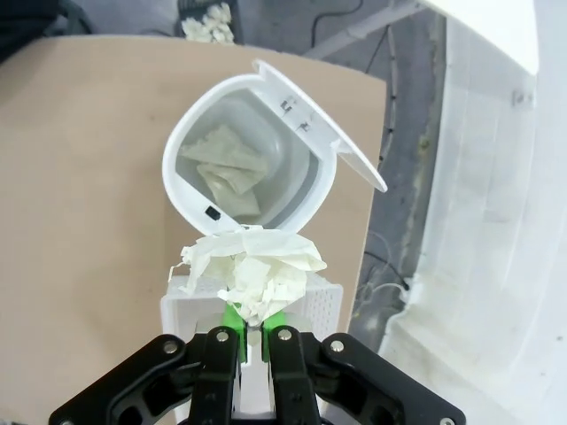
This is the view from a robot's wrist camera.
### Would the crumpled pale paper wad at 252,266 be farther from the viewpoint than point 232,359? Return a boolean.
True

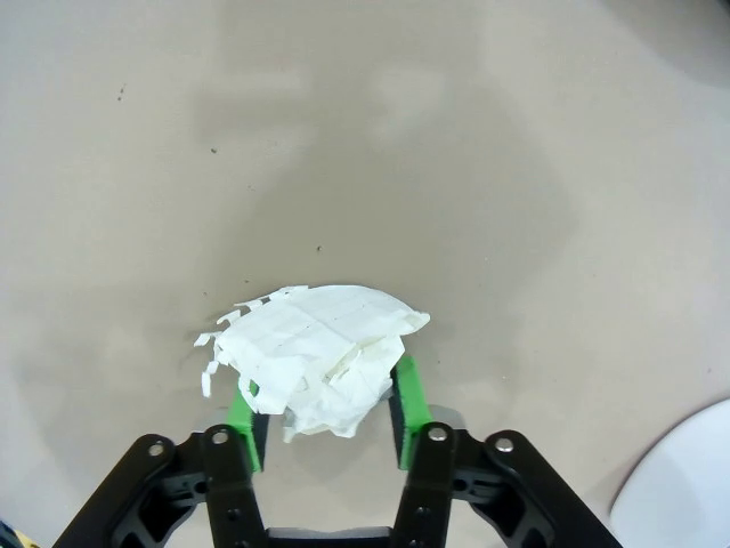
### Would the crumpled paper wad at 314,355 be farther from the viewpoint than point 642,353? Return a boolean.
False

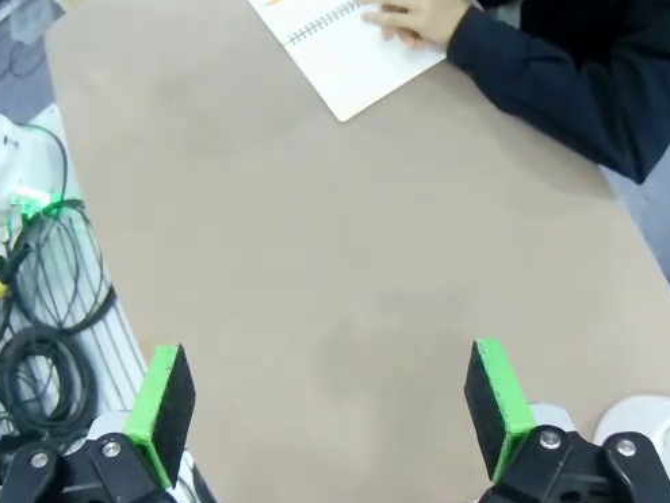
### Would point 164,386 be farther from the viewpoint than point 278,356? Return a boolean.
False

